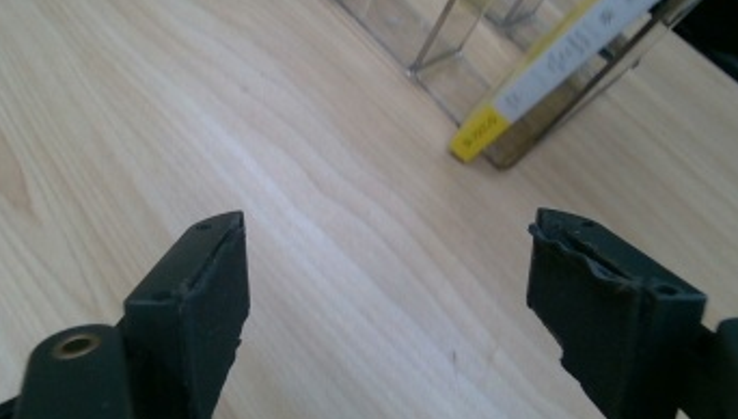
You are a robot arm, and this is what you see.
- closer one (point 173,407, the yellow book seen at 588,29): point 173,407
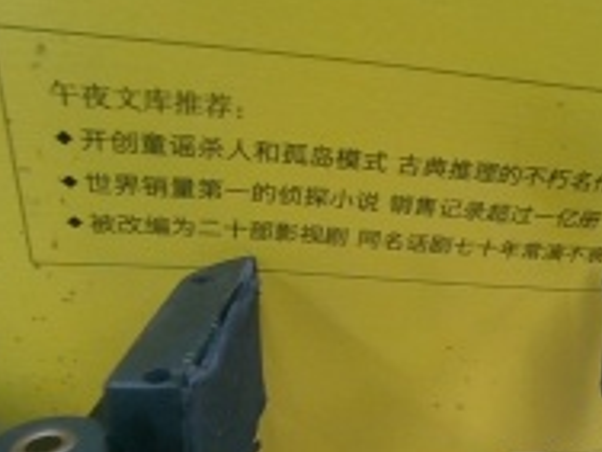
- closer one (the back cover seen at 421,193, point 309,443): back cover seen at 421,193
